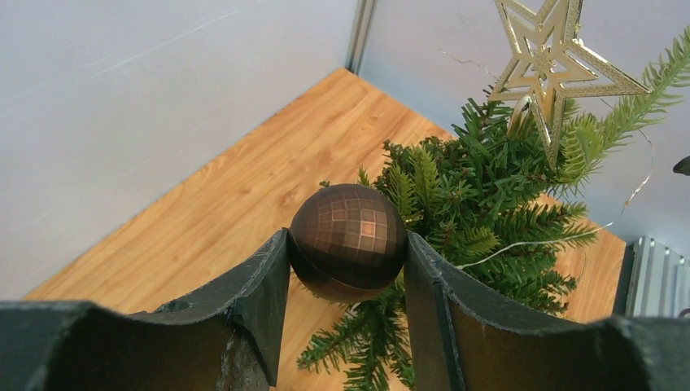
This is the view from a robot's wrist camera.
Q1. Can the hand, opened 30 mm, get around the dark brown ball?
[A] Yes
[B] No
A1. B

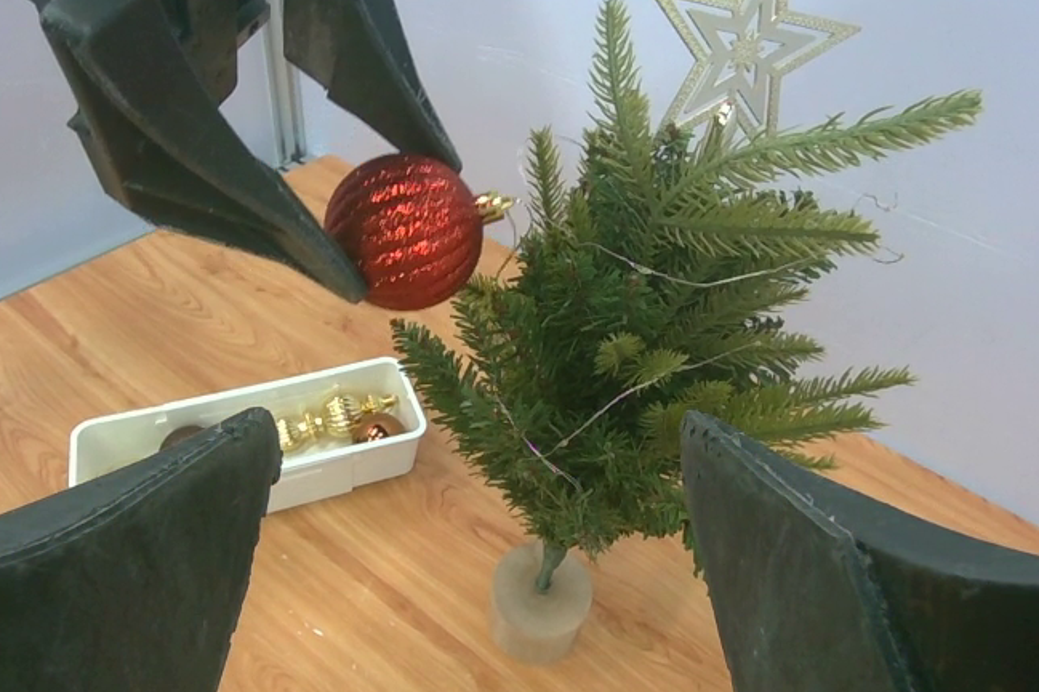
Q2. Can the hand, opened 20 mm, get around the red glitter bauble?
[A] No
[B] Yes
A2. A

